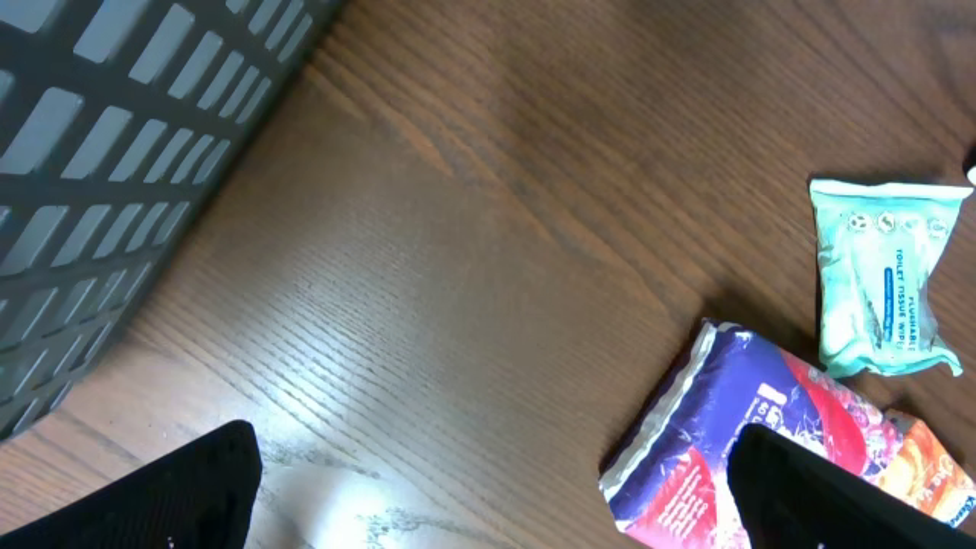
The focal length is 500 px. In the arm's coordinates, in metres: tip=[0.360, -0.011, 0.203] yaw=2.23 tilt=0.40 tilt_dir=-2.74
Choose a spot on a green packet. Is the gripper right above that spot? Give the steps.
Green packet: pixel (886, 223)
Where the gripper would land: (454, 306)
Error right in the picture: about 0.255 m
Error up in the picture: about 0.053 m
Picture right, in the arm's axes = (cos(yaw), sin(yaw)) = (cos(2.23), sin(2.23)) = (-0.612, 0.790)
Picture up, in the arm's axes = (-sin(yaw), cos(yaw)) = (-0.790, -0.612)
Move = error right * picture right + error up * picture up = 0.255 * (-0.612, 0.790) + 0.053 * (-0.790, -0.612) = (-0.198, 0.169) m
Goal = tip + move = (0.360, -0.011) + (-0.198, 0.169) = (0.162, 0.158) m
Distance to move = sqrt((-0.198)^2 + 0.169^2) = 0.260 m
Lined up (within 0.02 m)? 0.260 >= 0.02, so no
